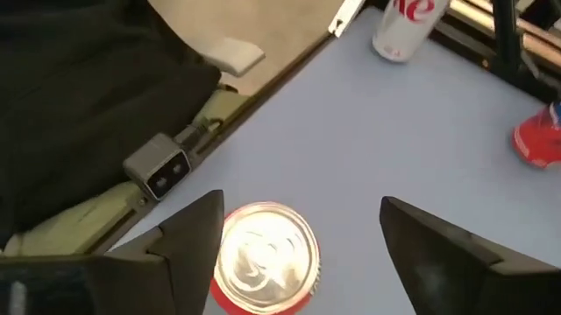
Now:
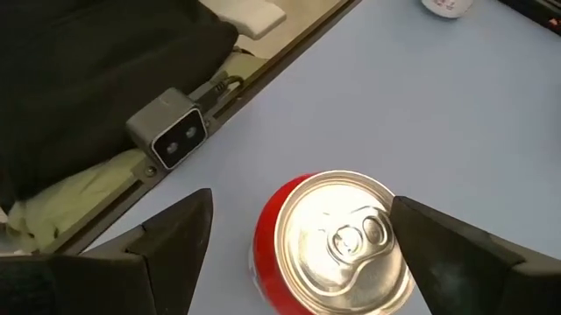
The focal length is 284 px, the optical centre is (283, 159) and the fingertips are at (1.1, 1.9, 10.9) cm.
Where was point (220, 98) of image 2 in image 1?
[201, 138]
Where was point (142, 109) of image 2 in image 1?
[136, 152]
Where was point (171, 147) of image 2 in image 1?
[160, 181]
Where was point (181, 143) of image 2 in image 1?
[169, 177]
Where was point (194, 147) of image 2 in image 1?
[179, 180]
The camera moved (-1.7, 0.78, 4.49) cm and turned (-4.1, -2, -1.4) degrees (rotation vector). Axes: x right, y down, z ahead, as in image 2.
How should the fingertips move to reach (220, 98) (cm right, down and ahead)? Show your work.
In image 1: (201, 138)
Lens distortion: small
Corrected for the turn = (201, 138) rotated by (4.1, 2, 1.4) degrees = (212, 116)
Parallax in y = 116 - 98 = 18 px
Pixels from centre = 116 - 159 = -43 px
Depth = (focal length × move down - pixels from centre × move ahead) / parallax = (284 × 0.78 - (-43) × 4.49) / 18 = (221.52 - (-193.07)) / 18 = 414.59 / 18 = 23.0 cm
Right of the camera = (x - centre x) × depth / focal length = (220 - 283) × 23.0 / 284 = -5.1 cm
Down from the camera = (y - centre y) × depth / focal length = (98 - 159) × 23.0 / 284 = -4.9 cm
From the fingertips = (right, down, depth) - fingertips = (-5.1, -4.9, 23.0) - (1.1, 1.9, 10.9) = (-6.2, -6.8, 12.1) cm
Between the fingers? no
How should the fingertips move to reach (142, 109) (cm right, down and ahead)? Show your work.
In image 1: (136, 152)
Lens distortion: small
Corrected for the turn = (136, 152) rotated by (4.1, 2, 1.4) degrees = (148, 128)
Parallax in y = 128 - 109 = 19 px
Pixels from centre = 128 - 159 = -31 px
Depth = (focal length × move down - pixels from centre × move ahead) / parallax = (284 × 0.78 - (-31) × 4.49) / 19 = (221.52 - (-139.19)) / 19 = 360.71 / 19 = 19.0 cm
Right of the camera = (x - centre x) × depth / focal length = (142 - 283) × 19.0 / 284 = -9.4 cm
Down from the camera = (y - centre y) × depth / focal length = (109 - 159) × 19.0 / 284 = -3.3 cm
From the fingertips = (right, down, depth) - fingertips = (-9.4, -3.3, 19.0) - (1.1, 1.9, 10.9) = (-10.5, -5.2, 8.1) cm
Between the fingers? no
